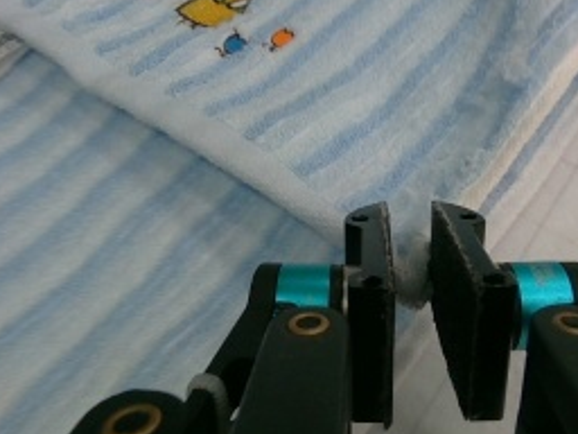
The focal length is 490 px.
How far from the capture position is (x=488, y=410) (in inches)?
2.95

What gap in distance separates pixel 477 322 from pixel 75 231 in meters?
0.125

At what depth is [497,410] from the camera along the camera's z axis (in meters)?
0.075

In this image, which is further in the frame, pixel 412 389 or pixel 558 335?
pixel 412 389

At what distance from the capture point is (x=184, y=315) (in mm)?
135

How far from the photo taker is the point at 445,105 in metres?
0.153

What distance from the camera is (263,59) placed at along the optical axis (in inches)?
6.83

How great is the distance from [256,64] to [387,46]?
0.046m

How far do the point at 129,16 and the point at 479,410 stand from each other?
18.3 cm

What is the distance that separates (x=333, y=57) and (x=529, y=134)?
70 millimetres

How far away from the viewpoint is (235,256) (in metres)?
0.141

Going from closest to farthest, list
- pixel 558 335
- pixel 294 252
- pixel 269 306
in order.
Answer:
pixel 558 335
pixel 269 306
pixel 294 252

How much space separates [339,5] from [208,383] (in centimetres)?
15.5

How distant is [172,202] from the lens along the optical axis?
154 millimetres

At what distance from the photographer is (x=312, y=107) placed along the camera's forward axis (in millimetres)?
160

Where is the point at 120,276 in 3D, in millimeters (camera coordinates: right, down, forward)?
(-46, 17, 145)

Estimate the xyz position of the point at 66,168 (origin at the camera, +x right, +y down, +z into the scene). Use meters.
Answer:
(-0.070, -0.015, 0.169)

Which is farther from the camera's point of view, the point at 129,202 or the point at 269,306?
the point at 129,202

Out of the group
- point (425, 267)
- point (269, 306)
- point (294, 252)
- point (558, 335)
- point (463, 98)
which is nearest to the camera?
point (558, 335)

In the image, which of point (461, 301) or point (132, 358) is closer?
point (461, 301)

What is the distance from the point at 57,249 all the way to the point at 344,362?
0.120m

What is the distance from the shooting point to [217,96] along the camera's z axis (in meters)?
0.167

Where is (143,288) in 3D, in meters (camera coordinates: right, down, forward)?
(-0.039, 0.020, 0.141)
